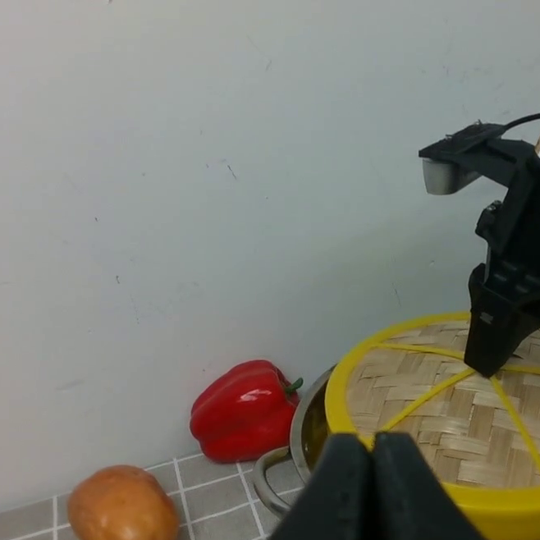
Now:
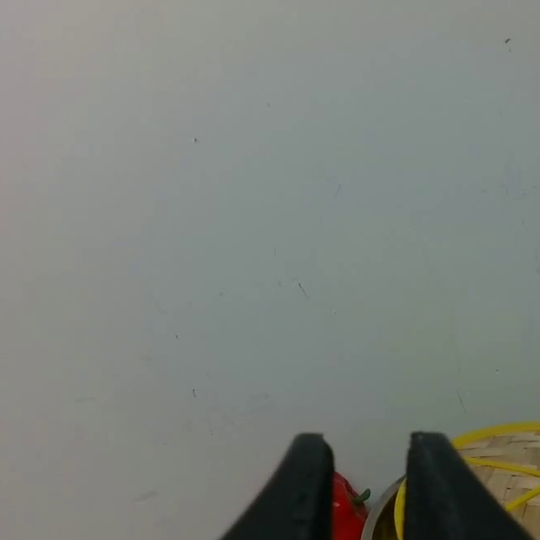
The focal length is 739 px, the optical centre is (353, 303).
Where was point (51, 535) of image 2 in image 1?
out of view
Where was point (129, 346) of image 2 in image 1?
[44, 228]
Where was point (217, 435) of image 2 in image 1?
[143, 323]
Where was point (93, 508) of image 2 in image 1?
[14, 396]
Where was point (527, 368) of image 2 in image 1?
[462, 258]
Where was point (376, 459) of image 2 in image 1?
[309, 349]
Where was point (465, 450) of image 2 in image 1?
[397, 338]
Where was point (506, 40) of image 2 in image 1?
out of view
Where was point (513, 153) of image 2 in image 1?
[455, 30]
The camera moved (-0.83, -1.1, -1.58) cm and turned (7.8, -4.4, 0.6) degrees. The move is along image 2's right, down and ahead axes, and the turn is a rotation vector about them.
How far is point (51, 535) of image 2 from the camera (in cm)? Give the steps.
Match in image 1: out of view, so can't triangulate
Depth ≈ 58.2 cm
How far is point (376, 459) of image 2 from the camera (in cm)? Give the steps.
Match in image 1: (309, 349)
Lens distortion: small
Corrected for the turn = (309, 349) rotated by (-7.8, 4.4, -0.6) degrees = (367, 452)
Shift in x = 367 − 376 = -9 px, too small to triangulate
Depth ≈ 66.0 cm
